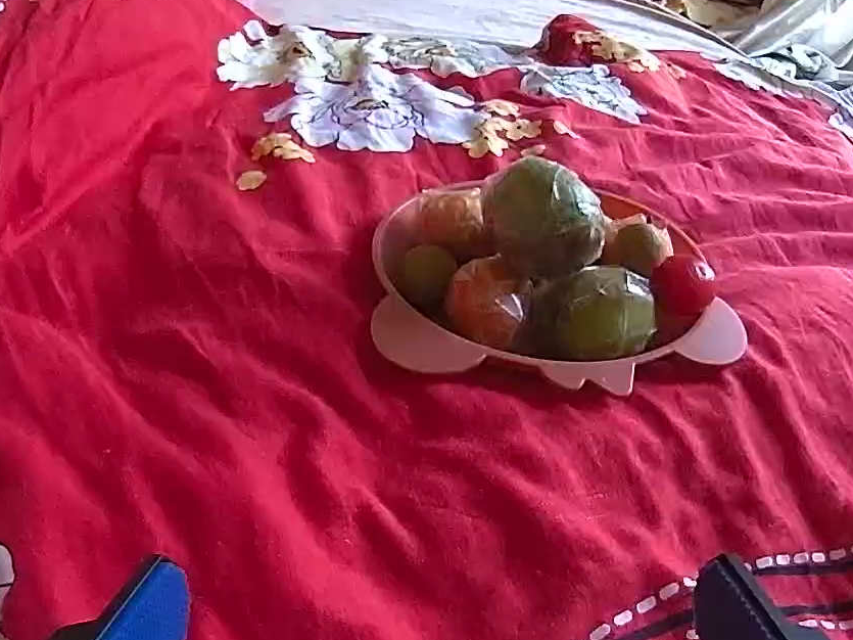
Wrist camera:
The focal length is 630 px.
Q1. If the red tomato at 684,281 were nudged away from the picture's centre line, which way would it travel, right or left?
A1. Right

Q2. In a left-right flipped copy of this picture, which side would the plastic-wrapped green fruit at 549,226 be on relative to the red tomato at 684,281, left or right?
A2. Right

